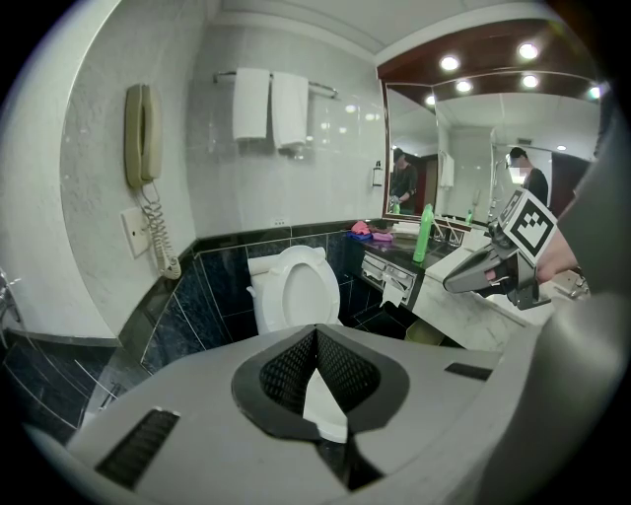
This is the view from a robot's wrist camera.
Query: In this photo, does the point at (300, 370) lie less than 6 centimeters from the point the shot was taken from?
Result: no
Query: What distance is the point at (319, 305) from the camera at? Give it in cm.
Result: 66.7
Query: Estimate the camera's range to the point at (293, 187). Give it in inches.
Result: 27.5
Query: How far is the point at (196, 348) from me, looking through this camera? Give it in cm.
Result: 34.6
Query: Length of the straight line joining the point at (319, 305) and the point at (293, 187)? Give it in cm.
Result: 58.0
